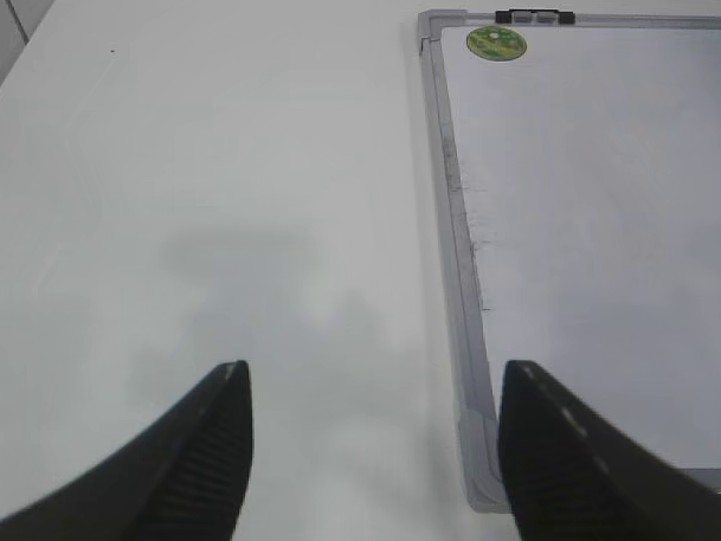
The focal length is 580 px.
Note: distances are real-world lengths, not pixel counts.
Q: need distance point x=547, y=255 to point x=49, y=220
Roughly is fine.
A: The Euclidean distance from point x=547, y=255 to point x=49, y=220 measures 13in.
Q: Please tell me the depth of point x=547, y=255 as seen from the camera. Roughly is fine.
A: The distance between the lens and point x=547, y=255 is 15in.
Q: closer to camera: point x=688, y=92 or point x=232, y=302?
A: In this photo, of point x=688, y=92 and point x=232, y=302, the one closer to the camera is point x=232, y=302.
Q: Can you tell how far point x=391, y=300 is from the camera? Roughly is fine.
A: In this image, the depth of point x=391, y=300 is roughly 15in.
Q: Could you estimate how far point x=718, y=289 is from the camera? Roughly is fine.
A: The image puts point x=718, y=289 at a depth of 15in.
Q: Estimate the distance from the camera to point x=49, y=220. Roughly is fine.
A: From the viewpoint of this photo, point x=49, y=220 is 16in away.
